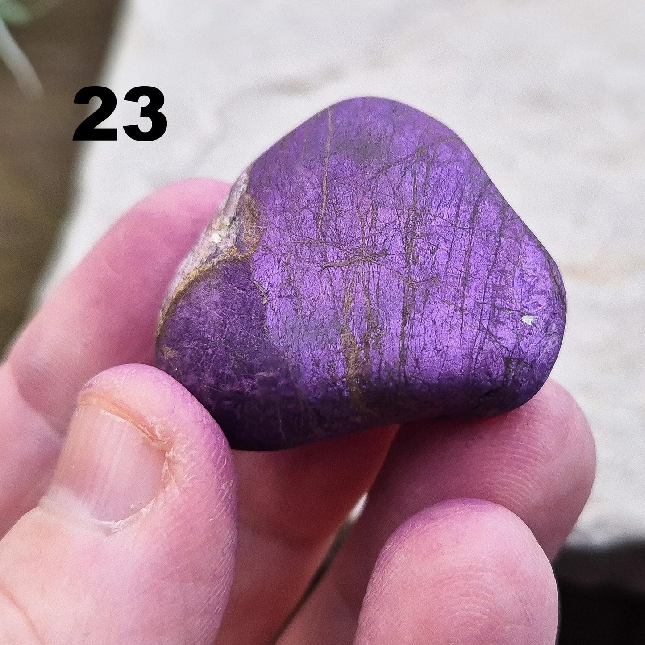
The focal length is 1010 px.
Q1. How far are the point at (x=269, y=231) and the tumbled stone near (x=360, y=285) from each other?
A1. About 11 millimetres apart.

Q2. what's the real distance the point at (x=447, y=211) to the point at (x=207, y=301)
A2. Close to 25 millimetres.

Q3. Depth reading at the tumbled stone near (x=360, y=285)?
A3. 98 millimetres or so.

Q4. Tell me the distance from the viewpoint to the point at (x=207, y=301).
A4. Maybe 99 millimetres.

